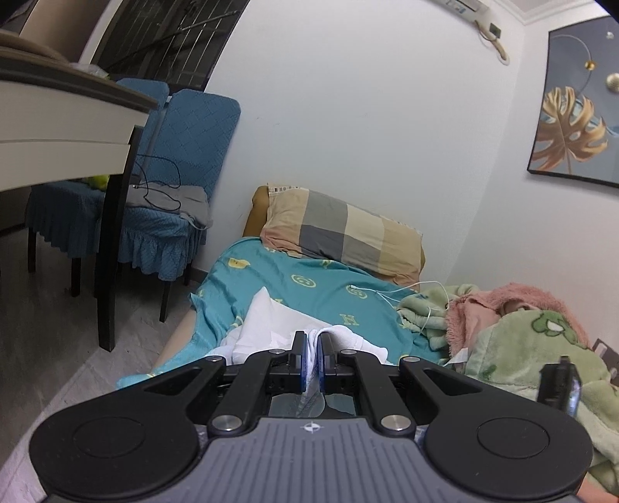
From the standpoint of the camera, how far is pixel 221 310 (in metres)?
0.535

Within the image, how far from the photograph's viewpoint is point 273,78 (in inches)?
44.43

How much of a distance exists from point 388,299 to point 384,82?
1.031 m

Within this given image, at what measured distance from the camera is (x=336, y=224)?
1123mm

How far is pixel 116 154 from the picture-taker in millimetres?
510

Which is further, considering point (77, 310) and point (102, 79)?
point (77, 310)

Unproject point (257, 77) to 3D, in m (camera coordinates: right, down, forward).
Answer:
(-0.254, -0.901, 1.123)

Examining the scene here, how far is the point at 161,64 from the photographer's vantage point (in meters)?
1.100

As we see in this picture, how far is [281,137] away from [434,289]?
3.037 ft

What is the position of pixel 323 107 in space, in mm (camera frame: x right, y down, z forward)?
(54, -754, 1191)

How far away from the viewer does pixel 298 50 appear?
3.553ft

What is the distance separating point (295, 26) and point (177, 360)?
4.845 feet

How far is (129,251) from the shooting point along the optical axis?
90.5cm

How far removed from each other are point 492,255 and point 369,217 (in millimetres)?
660

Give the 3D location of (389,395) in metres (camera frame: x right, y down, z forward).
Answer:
(0.021, 0.035, 0.073)

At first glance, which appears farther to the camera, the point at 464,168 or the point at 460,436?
the point at 464,168

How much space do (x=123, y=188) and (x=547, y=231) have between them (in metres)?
1.487

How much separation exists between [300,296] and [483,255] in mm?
1074

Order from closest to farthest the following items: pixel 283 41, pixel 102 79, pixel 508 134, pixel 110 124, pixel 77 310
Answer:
1. pixel 102 79
2. pixel 110 124
3. pixel 77 310
4. pixel 283 41
5. pixel 508 134

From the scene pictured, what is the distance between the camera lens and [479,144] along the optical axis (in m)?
1.277

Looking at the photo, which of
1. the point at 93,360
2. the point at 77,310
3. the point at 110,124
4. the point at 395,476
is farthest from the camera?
the point at 77,310

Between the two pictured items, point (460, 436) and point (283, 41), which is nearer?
point (460, 436)

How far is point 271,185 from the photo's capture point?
1211 millimetres
